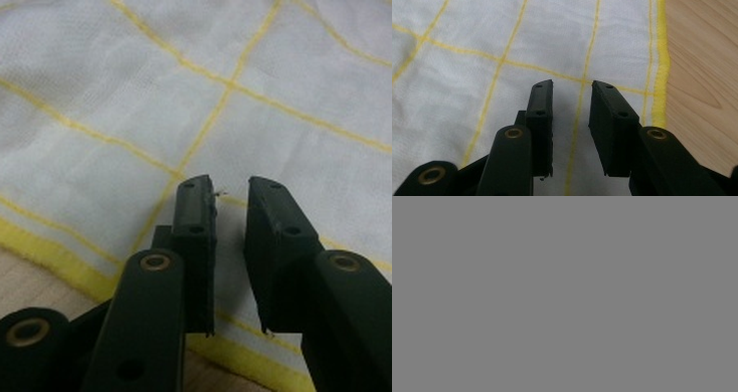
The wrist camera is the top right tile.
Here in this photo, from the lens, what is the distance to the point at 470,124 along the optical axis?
95 mm

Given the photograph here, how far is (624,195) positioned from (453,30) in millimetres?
124

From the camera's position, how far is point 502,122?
0.10 m

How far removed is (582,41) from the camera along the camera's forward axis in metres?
0.13

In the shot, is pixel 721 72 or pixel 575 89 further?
pixel 721 72

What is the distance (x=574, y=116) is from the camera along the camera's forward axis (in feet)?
0.34

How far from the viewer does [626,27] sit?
14.4 centimetres

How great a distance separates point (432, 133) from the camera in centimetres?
9.2

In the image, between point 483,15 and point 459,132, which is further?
point 483,15

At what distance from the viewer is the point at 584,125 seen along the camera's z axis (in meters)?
0.10

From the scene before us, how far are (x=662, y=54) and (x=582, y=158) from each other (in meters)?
0.08

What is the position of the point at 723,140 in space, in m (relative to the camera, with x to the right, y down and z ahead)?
(0.086, 0.023, 0.125)

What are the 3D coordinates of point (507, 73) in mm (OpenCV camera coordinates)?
(-32, -13, 119)

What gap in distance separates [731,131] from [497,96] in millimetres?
129

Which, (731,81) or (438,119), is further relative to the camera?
(731,81)

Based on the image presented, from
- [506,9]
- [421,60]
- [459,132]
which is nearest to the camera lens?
[459,132]

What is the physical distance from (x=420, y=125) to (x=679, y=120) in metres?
0.14

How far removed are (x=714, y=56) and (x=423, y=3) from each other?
187 millimetres

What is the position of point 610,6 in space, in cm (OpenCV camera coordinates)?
(3.1, -6.2, 14.8)

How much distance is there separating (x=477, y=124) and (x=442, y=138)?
0.01 meters

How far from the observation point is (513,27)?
130 mm

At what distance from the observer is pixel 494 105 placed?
10.1cm

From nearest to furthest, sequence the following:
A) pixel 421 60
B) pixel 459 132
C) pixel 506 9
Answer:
pixel 459 132 → pixel 421 60 → pixel 506 9
